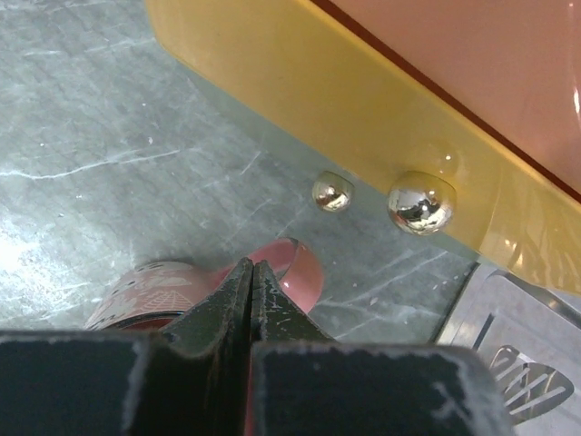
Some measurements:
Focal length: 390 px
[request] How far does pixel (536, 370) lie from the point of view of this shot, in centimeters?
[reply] Somewhere near 33.6 centimeters.
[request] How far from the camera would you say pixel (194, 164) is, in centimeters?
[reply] 24.6 centimeters or so.
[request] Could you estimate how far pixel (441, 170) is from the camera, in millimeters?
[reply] Roughly 125 millimeters.
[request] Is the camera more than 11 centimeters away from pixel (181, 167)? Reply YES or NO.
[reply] YES.
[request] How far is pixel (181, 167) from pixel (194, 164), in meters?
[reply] It's about 0.009 meters.
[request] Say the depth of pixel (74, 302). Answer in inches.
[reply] About 9.0 inches.
